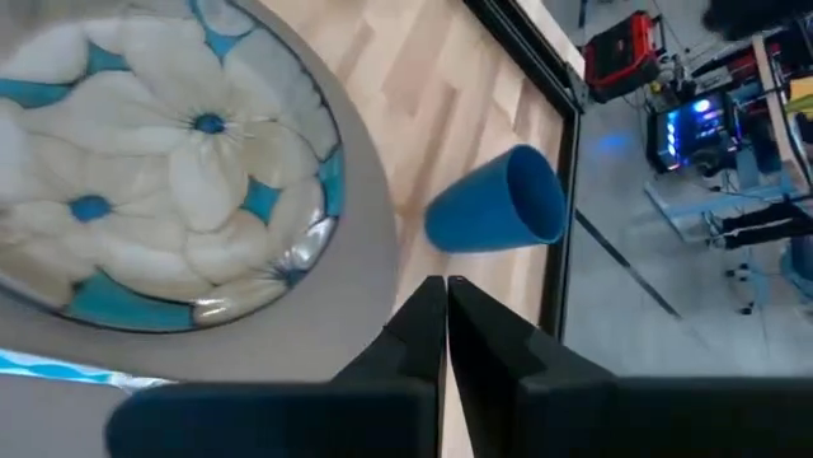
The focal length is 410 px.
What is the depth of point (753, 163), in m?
2.881
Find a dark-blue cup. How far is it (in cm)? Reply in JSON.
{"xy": [498, 211], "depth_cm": 30.9}
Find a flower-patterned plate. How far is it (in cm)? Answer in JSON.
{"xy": [173, 163], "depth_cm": 24.0}
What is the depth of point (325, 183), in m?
0.288
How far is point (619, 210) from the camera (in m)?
2.524
